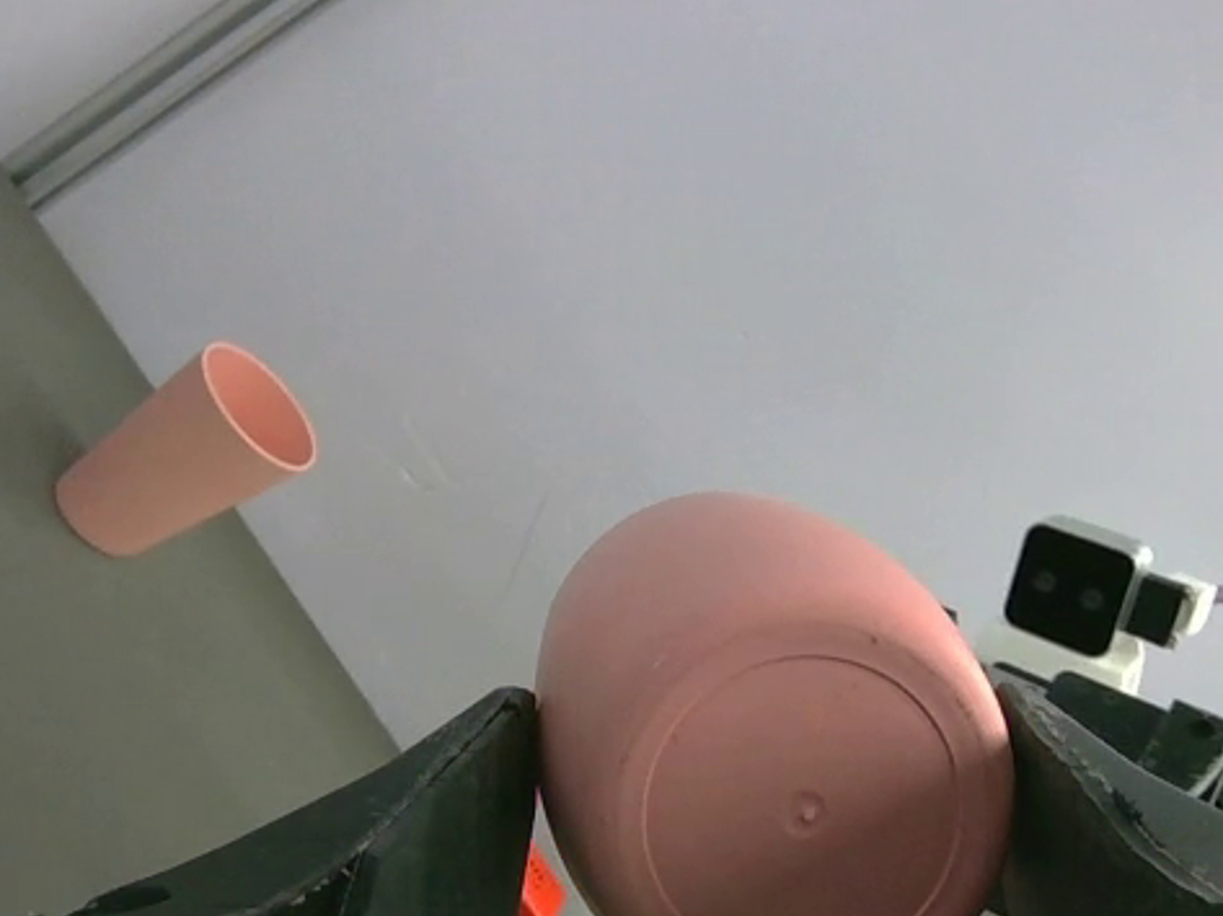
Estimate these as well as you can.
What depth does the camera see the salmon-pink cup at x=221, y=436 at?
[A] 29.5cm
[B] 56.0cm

B

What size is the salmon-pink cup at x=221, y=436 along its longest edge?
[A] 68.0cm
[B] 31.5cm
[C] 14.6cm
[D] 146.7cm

C

